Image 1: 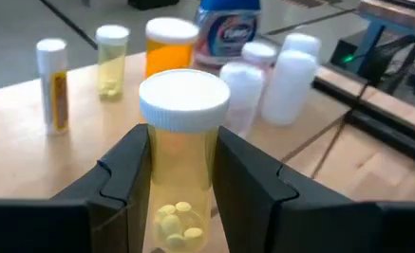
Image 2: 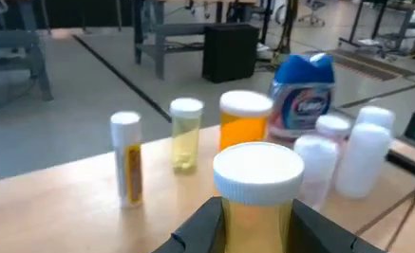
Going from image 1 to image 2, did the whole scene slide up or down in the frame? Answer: down
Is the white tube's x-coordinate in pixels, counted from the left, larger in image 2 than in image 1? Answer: yes
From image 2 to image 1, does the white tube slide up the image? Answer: yes
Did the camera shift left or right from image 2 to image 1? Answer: right
